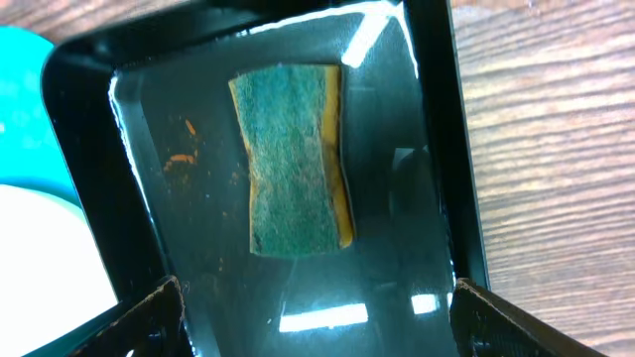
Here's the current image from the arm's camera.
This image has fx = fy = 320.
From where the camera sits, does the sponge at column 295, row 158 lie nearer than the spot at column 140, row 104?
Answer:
Yes
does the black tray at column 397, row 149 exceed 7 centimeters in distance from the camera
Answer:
Yes
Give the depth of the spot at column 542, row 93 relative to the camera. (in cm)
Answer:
That's 17 centimeters.
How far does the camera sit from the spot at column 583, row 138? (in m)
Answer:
It's roughly 0.17 meters from the lens.
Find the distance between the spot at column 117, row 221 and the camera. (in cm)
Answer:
The spot at column 117, row 221 sits about 18 centimeters away.
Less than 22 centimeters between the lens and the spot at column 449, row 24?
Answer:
Yes
